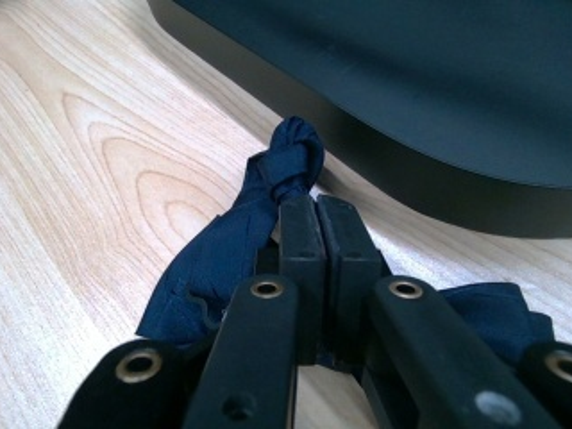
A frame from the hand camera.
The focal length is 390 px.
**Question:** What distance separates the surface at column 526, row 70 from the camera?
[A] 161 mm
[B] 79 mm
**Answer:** [A] 161 mm

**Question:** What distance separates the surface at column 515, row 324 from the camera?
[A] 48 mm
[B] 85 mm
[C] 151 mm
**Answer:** [B] 85 mm

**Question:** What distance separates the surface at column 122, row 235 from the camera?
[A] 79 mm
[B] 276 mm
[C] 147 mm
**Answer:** [C] 147 mm

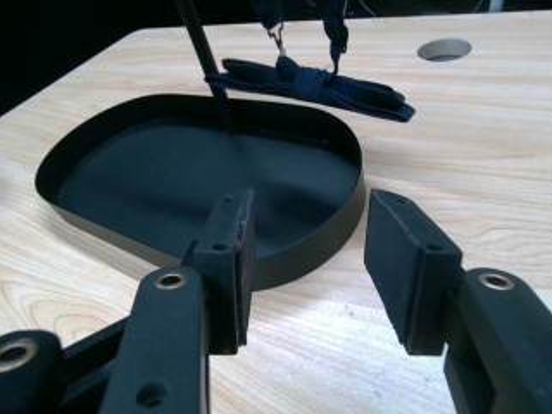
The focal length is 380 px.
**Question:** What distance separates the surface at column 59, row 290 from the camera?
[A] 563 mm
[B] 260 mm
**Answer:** [B] 260 mm

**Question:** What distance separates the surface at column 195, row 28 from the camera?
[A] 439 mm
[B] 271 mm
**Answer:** [B] 271 mm

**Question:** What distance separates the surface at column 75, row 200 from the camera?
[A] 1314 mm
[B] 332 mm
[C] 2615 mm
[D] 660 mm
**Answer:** [B] 332 mm

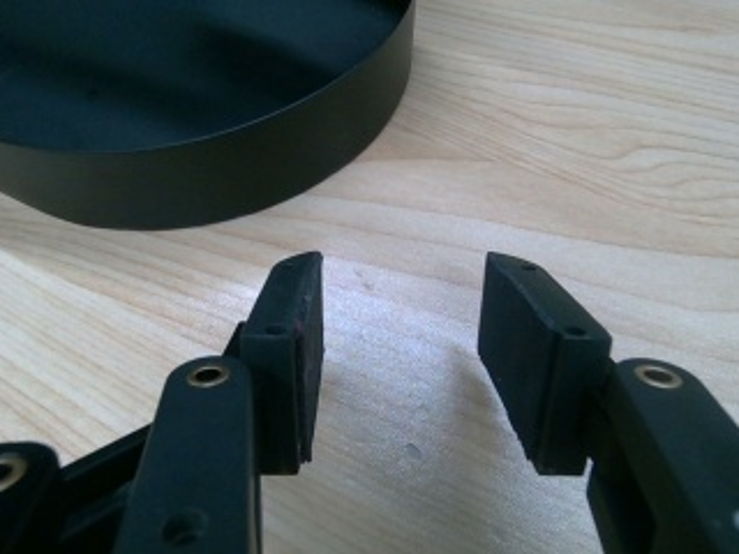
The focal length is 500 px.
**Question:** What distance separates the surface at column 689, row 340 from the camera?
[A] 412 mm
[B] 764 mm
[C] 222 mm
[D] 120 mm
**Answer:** [D] 120 mm

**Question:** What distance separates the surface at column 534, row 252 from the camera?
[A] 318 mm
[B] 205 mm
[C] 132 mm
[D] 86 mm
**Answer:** [C] 132 mm

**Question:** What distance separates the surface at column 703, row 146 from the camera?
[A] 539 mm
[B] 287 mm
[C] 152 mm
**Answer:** [C] 152 mm

